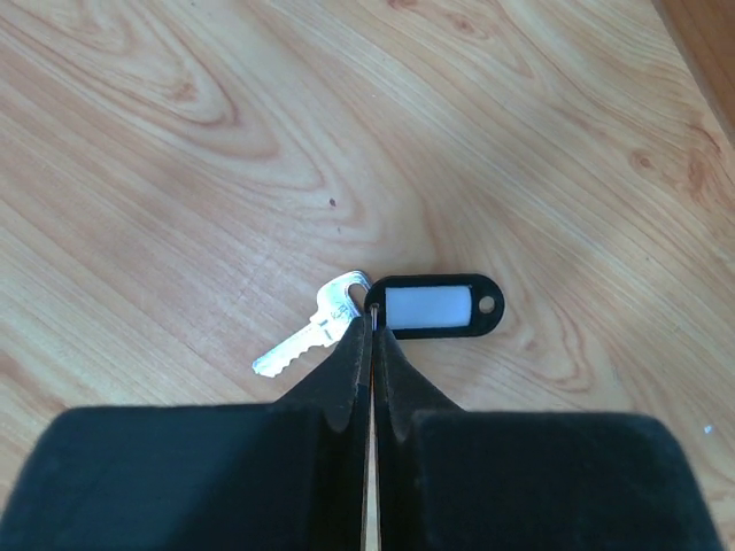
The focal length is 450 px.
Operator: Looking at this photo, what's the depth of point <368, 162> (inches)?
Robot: I'd say 6.0 in.
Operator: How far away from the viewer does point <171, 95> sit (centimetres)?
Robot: Close to 15.1 cm.
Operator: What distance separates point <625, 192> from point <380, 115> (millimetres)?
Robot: Close to 88 mm.
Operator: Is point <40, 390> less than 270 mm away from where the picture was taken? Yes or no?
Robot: yes
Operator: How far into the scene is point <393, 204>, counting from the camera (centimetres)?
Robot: 15.5 cm.
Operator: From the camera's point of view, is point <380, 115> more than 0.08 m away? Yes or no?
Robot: yes
